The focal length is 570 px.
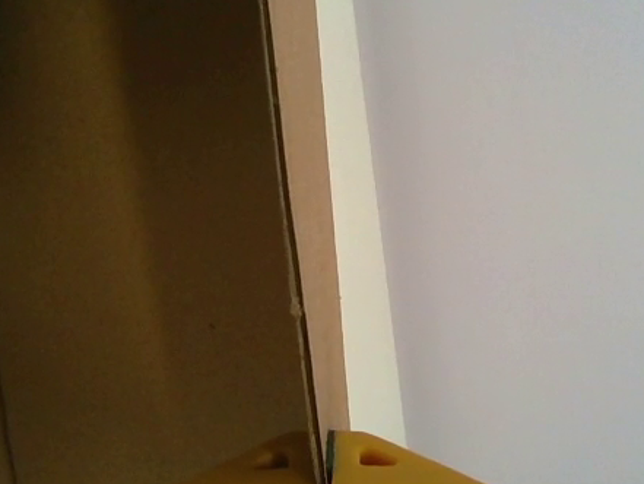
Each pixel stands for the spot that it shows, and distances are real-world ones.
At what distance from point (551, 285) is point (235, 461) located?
0.451m

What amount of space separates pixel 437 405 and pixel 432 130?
26.3cm

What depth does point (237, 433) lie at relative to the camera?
0.409 ft

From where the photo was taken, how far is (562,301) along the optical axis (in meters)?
0.481

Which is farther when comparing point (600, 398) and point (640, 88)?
point (600, 398)

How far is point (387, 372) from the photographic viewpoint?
0.513 m

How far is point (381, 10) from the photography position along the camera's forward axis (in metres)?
0.464

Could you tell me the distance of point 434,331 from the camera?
53.1 centimetres

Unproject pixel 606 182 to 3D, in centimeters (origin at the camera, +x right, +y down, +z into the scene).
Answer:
(22.3, -4.7, 44.3)

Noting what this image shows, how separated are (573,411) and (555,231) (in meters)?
0.168

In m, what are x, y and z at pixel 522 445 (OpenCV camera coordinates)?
(0.189, 0.192, 0.533)

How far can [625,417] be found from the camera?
1.605ft

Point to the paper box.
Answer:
[121, 234]

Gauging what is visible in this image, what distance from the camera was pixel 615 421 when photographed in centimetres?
49.4

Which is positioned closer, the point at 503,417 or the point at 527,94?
the point at 527,94

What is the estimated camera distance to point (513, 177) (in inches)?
18.40

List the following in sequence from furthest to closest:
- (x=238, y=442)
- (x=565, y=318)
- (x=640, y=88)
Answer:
(x=565, y=318) → (x=640, y=88) → (x=238, y=442)

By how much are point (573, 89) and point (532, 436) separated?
312mm
